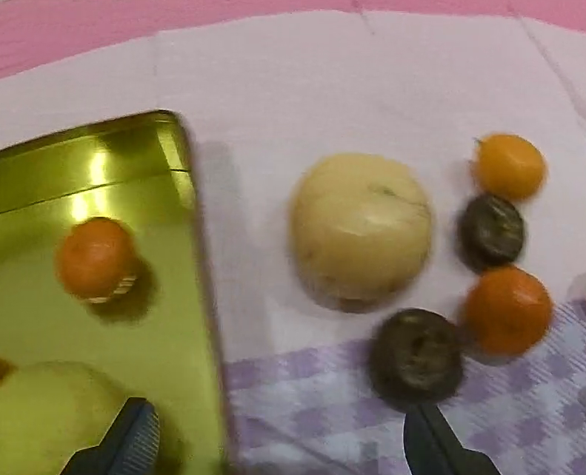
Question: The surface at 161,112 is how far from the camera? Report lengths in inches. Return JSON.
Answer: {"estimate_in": 8}

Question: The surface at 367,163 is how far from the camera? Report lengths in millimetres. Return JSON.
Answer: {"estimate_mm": 189}

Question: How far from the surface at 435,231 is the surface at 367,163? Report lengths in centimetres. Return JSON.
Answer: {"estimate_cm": 6}

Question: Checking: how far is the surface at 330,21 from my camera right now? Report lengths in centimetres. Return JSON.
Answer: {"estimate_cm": 31}

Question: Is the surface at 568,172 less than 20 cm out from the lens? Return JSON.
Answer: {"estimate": false}

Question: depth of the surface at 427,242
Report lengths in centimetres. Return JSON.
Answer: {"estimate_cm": 18}

